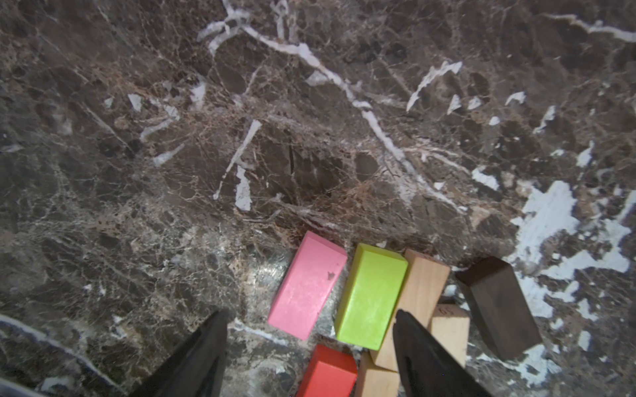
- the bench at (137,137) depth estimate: 142mm
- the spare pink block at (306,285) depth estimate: 140mm
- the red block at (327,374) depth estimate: 148mm
